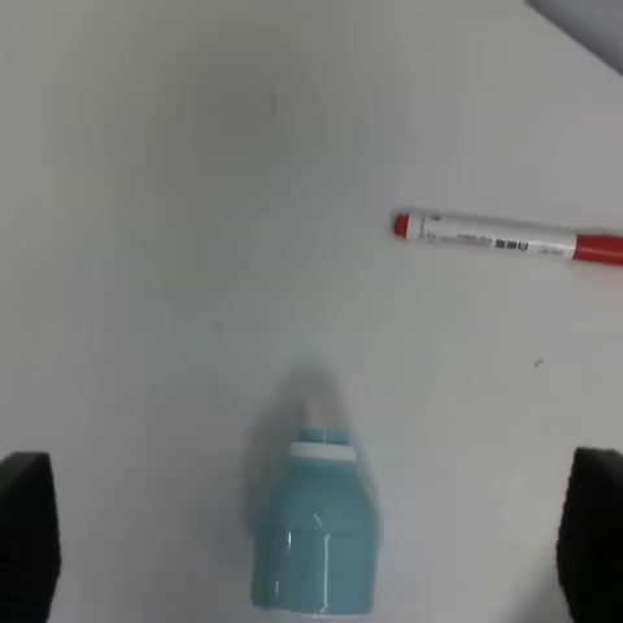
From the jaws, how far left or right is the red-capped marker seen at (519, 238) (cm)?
Right 13.4 cm.
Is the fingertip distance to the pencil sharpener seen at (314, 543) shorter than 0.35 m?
Yes.
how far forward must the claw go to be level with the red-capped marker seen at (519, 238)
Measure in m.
0.349 m.
